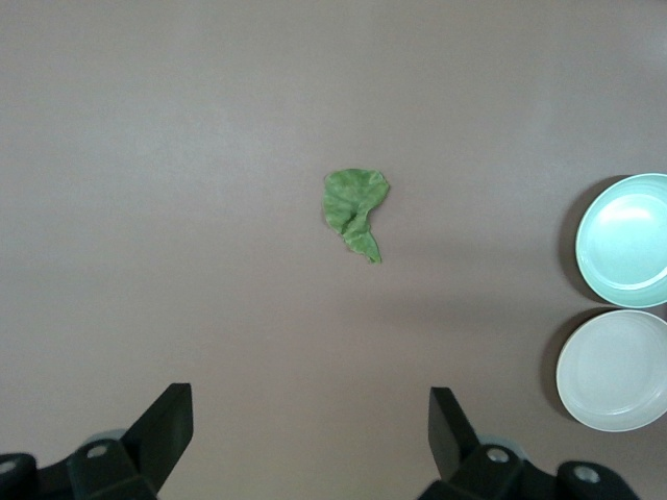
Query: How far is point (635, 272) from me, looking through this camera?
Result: 0.610 metres
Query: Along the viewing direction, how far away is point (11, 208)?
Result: 0.604 metres
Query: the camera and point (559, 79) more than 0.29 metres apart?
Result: Yes
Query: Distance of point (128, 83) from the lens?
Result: 0.578 metres
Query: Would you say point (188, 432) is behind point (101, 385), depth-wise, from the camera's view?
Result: No
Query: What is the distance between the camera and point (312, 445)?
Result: 0.659 metres
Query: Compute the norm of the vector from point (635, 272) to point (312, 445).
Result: 0.574 metres
